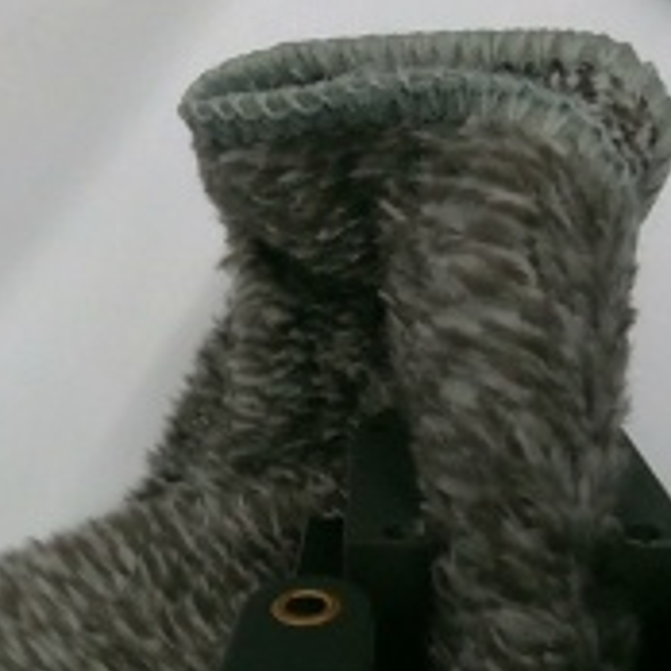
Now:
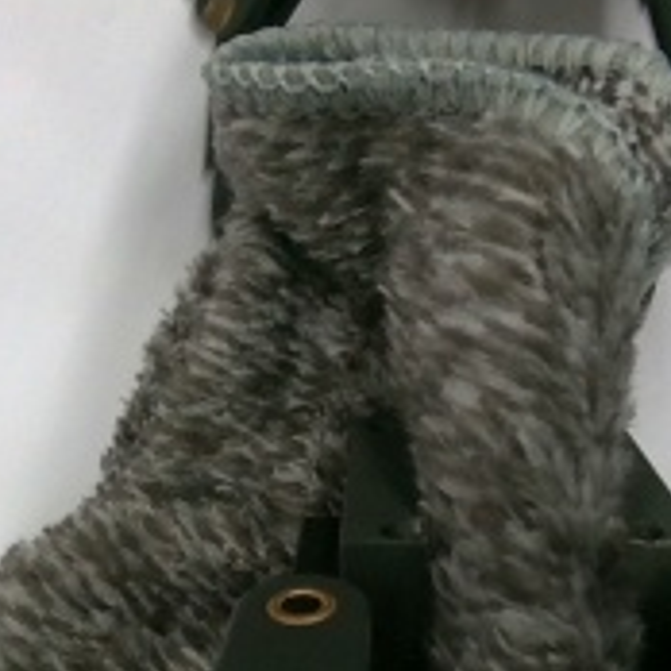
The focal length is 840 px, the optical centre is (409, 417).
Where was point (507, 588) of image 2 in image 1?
moved
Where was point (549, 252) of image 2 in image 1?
moved
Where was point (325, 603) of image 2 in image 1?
on the gripper
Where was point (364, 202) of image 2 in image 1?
moved
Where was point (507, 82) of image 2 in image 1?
moved
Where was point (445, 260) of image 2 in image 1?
moved
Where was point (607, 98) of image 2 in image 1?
moved
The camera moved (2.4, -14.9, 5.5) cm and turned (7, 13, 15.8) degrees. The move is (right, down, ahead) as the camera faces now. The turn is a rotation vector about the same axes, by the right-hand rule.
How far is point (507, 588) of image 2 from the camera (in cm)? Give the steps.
Match in image 1: it moved, so can't triangulate
Depth by eye ≈ 7.6 cm
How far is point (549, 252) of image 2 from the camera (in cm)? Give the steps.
Match in image 1: it moved, so can't triangulate
Depth by eye ≈ 8.3 cm
